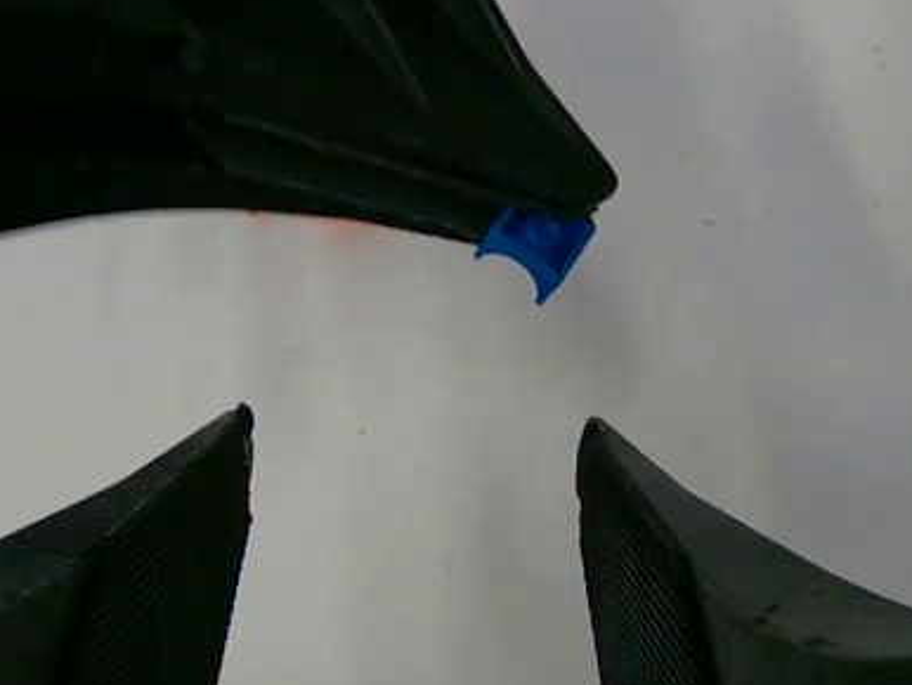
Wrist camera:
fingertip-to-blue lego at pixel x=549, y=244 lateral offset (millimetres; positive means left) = -24
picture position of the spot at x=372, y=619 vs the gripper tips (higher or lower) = lower
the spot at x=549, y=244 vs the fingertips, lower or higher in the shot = higher
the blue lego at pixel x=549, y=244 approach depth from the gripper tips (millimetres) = 37
